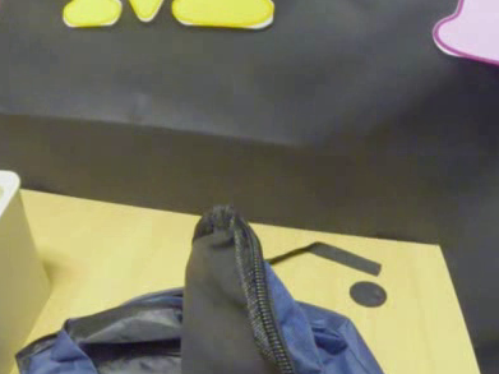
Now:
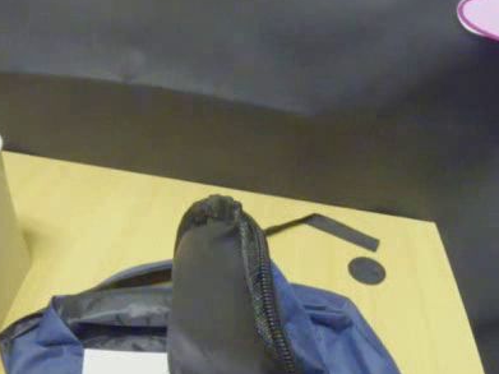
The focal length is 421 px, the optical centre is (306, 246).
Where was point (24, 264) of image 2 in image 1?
[45, 292]
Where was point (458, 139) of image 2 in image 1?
[451, 160]
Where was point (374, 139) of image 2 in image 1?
[369, 166]
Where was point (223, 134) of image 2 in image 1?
[227, 168]
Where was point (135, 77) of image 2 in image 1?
[142, 117]
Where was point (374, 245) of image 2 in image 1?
[376, 269]
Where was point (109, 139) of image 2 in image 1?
[122, 176]
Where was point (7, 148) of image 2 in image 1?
[25, 186]
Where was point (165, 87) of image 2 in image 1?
[169, 126]
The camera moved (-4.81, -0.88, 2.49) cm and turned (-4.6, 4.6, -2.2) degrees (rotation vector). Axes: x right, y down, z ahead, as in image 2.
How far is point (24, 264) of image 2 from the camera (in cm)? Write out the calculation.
In image 1: (45, 292)
Lens distortion: too large to triangulate
Depth by eye ≈ 47.5 cm
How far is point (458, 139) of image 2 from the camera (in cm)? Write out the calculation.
In image 1: (451, 160)
Lens distortion: too large to triangulate
Depth by eye ≈ 58.2 cm
